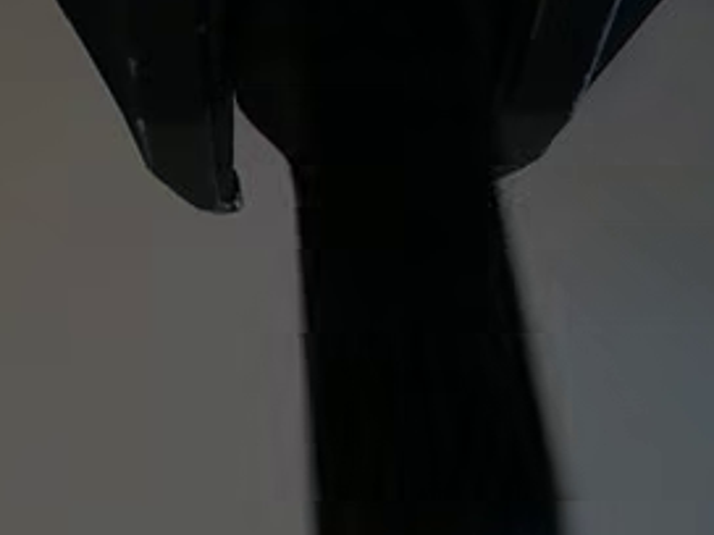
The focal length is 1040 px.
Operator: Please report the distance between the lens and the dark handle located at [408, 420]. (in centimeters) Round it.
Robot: 6 centimeters
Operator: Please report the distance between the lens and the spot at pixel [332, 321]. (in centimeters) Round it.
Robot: 6 centimeters
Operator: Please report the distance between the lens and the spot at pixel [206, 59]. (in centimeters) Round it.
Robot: 7 centimeters
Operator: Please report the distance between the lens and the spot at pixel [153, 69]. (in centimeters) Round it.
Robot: 7 centimeters
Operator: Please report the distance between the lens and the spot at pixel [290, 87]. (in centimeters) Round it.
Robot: 7 centimeters
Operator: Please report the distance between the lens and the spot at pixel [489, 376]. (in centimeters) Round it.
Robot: 6 centimeters
